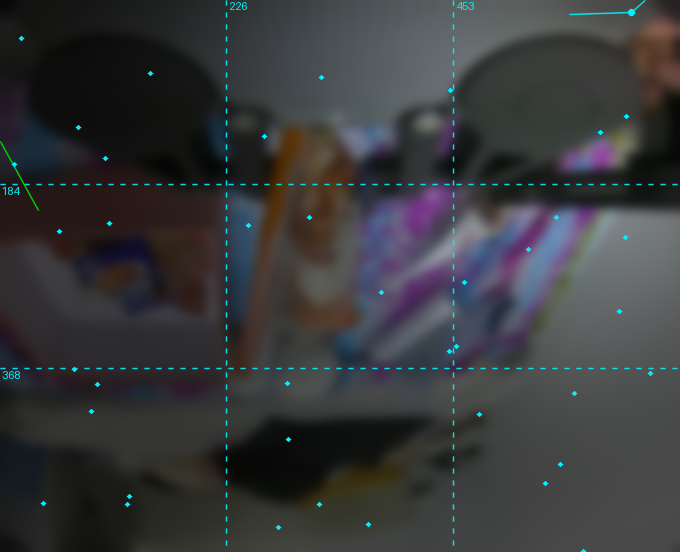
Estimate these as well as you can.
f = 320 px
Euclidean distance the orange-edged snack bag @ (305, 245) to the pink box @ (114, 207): 10 in.
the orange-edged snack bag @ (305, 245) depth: 4 in.
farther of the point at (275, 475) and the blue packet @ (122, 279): The point at (275, 475).
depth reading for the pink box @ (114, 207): 9 in.
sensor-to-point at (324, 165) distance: 4 in.
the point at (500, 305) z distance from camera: 23 in.
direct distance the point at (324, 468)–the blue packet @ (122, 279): 35 in.
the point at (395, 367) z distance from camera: 25 in.
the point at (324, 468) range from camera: 37 in.
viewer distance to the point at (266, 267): 3 in.
